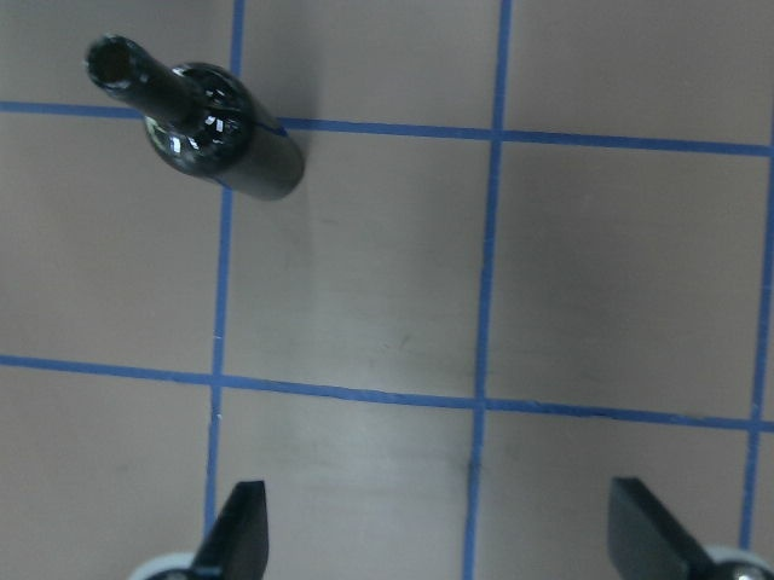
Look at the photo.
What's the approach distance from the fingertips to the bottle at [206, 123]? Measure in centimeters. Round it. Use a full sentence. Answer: The along-axis distance from the fingertips to the bottle at [206, 123] works out to 18 centimeters.
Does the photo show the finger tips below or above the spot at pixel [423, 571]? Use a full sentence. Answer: In the photo, the finger tips are above the spot at pixel [423, 571].
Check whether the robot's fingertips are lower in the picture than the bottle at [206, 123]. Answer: Yes.
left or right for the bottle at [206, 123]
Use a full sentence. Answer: Relative to the end effector, the bottle at [206, 123] falls on the left.
